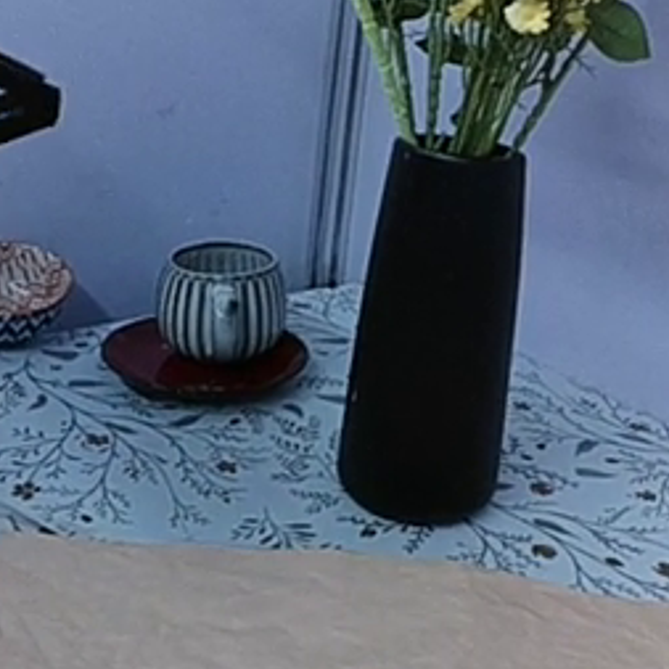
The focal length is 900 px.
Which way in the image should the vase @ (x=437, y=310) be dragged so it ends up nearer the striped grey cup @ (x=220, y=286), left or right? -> left
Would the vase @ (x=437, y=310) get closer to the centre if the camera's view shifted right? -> yes
